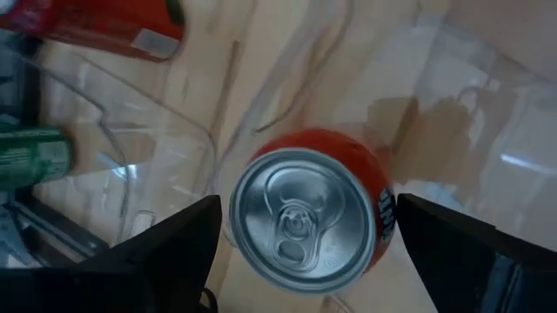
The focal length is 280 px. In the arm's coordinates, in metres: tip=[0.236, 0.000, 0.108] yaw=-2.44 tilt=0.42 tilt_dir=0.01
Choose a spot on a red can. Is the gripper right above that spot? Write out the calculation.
Red can: at (327, 142)
Where the gripper would land: (306, 208)
Gap right in the image ≈ 0.008 m
Gap up in the image ≈ 0.026 m
Image right, in the arm's axes = (cos(yaw), sin(yaw)) = (cos(-2.44), sin(-2.44)) = (-0.764, -0.645)
Image up, in the arm's axes = (-sin(yaw), cos(yaw)) = (0.645, -0.764)
Move = gap right × image right + gap up × image up = 0.008 × (-0.764, -0.645) + 0.026 × (0.645, -0.764) = (0.011, -0.025) m
New position = tip + move = (0.236, 0.000) + (0.011, -0.025) = (0.247, -0.025) m
Length of the move = √(0.011² + (-0.025)²) = 0.027 m
Lined up (within 0.02 m)? 0.027 ≥ 0.02, so no
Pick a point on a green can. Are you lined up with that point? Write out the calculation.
Green can: at (36, 148)
Where the gripper would land: (306, 208)
Gap right in the image ≈ -0.304 m
Gap up in the image ≈ 0.016 m
Image right, in the arm's axes = (cos(yaw), sin(yaw)) = (cos(-2.44), sin(-2.44)) = (-0.764, -0.645)
Image up, in the arm's axes = (-sin(yaw), cos(yaw)) = (0.645, -0.764)
Move = gap right × image right + gap up × image up = -0.304 × (-0.764, -0.645) + 0.016 × (0.645, -0.764) = (0.243, 0.184) m
New position = tip + move = (0.236, 0.000) + (0.243, 0.184) = (0.479, 0.184) m
Length of the move = √(0.243² + 0.184²) = 0.305 m
Lined up (within 0.02 m)? 0.305 ≥ 0.02, so no
